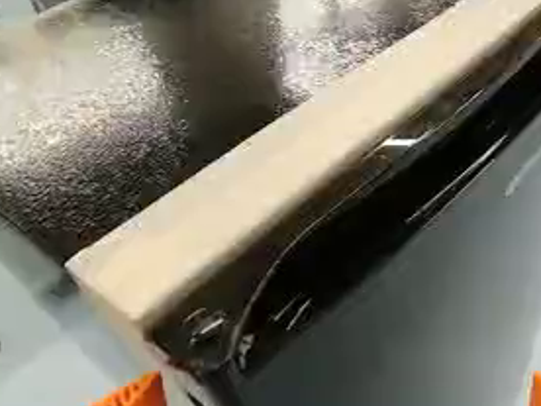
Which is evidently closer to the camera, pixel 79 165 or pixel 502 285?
pixel 79 165

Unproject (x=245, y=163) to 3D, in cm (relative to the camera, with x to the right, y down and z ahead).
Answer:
(-1.0, -1.7, 22.2)

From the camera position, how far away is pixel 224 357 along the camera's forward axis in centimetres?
14.8

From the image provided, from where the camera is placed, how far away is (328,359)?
18.1cm

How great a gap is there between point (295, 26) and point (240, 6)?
7.1 centimetres

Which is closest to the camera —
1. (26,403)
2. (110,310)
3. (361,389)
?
(110,310)

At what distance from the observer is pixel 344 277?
176 millimetres

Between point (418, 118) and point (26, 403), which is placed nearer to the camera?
point (418, 118)

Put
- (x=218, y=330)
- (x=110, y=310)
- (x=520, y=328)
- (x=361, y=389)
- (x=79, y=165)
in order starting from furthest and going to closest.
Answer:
(x=520, y=328), (x=79, y=165), (x=361, y=389), (x=110, y=310), (x=218, y=330)

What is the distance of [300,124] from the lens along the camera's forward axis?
0.785 ft

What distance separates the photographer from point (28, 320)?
4.376 ft

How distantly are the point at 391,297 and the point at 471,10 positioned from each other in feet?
0.708

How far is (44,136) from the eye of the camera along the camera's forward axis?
287 mm

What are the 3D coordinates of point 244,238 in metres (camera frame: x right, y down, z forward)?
(-0.009, 0.014, 0.181)

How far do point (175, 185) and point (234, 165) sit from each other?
0.027m

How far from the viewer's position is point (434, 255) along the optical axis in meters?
0.218

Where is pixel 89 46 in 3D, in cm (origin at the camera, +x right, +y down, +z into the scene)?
(-12.7, -11.0, 38.8)

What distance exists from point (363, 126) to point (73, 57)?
240 mm

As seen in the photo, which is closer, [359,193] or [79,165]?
[359,193]

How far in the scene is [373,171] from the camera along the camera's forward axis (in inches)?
8.02

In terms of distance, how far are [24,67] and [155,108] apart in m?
0.144

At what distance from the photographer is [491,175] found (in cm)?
23.5

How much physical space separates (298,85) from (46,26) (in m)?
0.264
